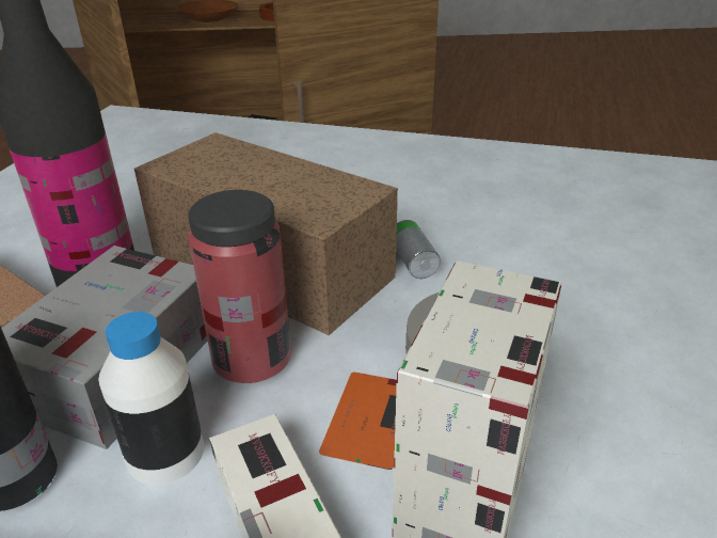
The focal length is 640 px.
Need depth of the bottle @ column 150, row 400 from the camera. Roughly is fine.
around 39 centimetres
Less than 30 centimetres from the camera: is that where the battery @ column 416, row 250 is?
no
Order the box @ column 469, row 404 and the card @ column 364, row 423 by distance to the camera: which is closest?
the box
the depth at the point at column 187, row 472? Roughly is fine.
around 44 centimetres
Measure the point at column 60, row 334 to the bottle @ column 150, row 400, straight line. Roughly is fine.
around 12 centimetres
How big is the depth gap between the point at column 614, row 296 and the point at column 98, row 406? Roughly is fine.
around 16 centimetres
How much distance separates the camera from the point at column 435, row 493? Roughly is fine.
around 33 centimetres
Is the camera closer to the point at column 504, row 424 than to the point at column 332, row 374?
yes
